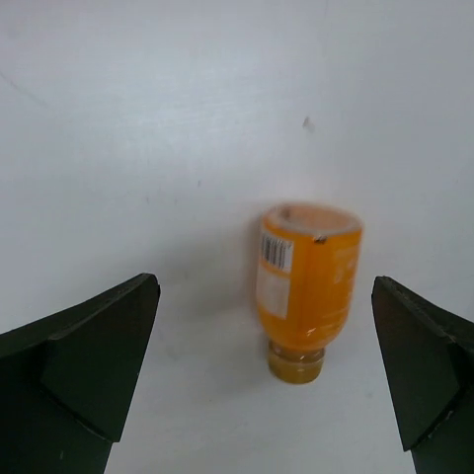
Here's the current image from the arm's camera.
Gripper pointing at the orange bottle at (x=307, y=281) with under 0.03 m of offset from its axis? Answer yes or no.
no
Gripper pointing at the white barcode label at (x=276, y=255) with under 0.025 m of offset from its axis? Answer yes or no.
no
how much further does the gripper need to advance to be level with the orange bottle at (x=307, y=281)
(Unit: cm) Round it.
approx. 4 cm
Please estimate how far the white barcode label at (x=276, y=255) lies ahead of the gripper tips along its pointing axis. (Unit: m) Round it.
approx. 0.06 m
